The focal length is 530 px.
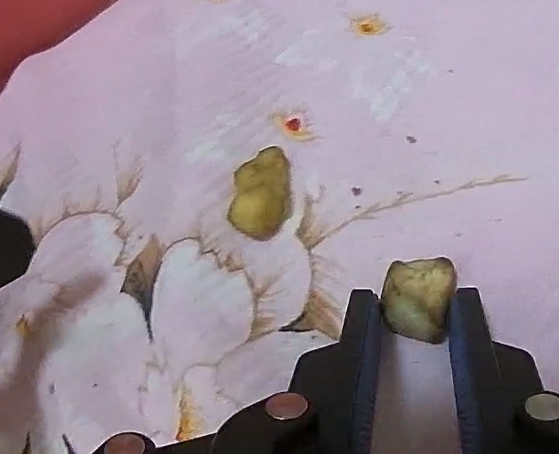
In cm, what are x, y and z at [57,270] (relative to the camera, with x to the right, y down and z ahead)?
(-7.0, 1.5, 15.6)

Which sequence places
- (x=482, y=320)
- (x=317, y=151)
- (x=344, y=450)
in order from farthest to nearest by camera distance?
1. (x=317, y=151)
2. (x=482, y=320)
3. (x=344, y=450)

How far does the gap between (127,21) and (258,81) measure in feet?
0.318

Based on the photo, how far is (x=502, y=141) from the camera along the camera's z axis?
5.31 inches

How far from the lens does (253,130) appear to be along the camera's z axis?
0.164 meters

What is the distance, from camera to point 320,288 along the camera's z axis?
132 mm

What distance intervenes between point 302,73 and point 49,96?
113 mm

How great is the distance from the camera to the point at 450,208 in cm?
13.0

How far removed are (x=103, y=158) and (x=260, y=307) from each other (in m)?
0.084

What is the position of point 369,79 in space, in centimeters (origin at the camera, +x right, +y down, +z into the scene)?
(2.8, -4.7, 16.4)

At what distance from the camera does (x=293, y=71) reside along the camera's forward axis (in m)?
0.175

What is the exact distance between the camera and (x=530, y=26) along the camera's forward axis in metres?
0.153

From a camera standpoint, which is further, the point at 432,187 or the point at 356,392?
the point at 432,187

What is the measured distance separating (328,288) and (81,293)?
0.074 m

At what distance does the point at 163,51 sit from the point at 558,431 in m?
0.184

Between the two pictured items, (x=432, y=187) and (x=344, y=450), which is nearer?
(x=344, y=450)

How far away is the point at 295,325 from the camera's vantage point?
12.7cm

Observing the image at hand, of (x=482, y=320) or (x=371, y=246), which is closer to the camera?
(x=482, y=320)

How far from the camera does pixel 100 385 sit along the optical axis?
12.9 centimetres

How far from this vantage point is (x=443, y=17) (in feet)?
0.551

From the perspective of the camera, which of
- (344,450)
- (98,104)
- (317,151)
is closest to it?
(344,450)

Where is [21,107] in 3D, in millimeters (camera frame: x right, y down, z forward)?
(-117, -48, 212)

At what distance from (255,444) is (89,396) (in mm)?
72
